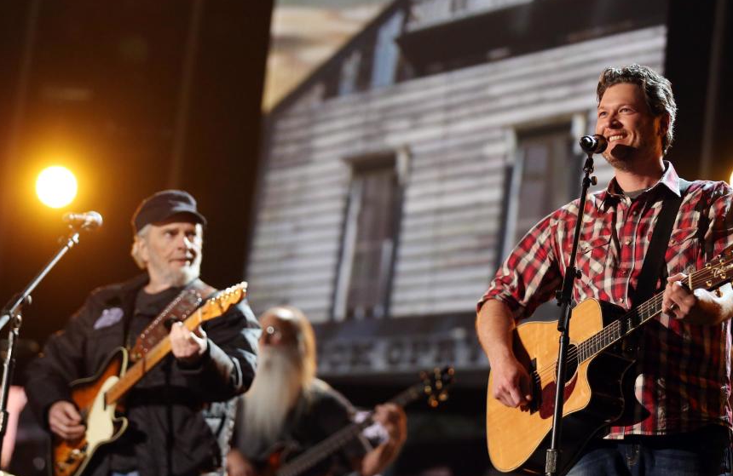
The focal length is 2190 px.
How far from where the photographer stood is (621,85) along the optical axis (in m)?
6.52

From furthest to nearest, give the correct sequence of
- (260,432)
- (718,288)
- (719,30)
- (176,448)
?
(260,432) → (719,30) → (176,448) → (718,288)

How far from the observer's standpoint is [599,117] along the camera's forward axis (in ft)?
21.7

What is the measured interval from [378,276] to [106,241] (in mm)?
2268

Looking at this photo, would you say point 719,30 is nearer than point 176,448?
No

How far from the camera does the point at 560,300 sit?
621 centimetres

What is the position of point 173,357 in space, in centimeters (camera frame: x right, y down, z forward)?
(-76, 47, 866)

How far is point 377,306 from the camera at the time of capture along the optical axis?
14.9 metres

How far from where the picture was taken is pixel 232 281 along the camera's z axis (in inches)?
616

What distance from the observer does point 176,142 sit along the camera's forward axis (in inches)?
647

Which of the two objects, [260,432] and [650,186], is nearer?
[650,186]

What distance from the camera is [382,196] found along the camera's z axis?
1518 cm

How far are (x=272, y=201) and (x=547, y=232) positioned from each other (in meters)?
9.28

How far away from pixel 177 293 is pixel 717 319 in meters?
3.74

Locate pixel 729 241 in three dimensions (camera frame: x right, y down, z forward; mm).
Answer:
(967, 9, 5842)

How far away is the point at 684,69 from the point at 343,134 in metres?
4.46

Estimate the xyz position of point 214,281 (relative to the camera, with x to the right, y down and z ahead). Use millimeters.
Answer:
(-1078, 308, 15545)

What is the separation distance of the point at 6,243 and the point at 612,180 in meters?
10.1

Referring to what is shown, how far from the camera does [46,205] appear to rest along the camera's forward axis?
16.1m

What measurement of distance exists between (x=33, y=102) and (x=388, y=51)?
2.94 meters

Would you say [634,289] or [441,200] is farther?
[441,200]

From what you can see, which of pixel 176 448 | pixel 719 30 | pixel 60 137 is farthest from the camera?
pixel 60 137

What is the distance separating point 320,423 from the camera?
46.6 feet
